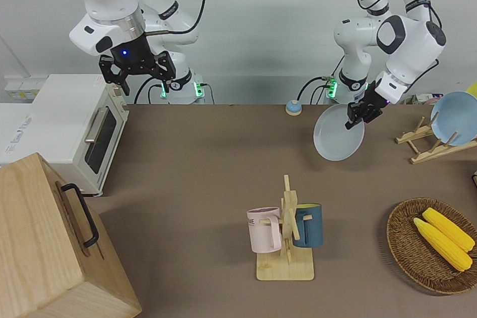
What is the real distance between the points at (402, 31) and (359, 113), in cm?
24.6
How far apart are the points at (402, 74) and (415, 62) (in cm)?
4.3
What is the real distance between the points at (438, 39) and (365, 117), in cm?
28.4
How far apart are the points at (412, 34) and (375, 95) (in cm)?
17.2
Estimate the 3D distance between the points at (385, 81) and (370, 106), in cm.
11.6
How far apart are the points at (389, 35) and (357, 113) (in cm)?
23.1
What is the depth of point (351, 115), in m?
0.91
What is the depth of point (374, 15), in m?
1.15
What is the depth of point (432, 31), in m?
0.72
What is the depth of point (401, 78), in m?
0.79
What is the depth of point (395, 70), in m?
0.79
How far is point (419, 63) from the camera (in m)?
0.76
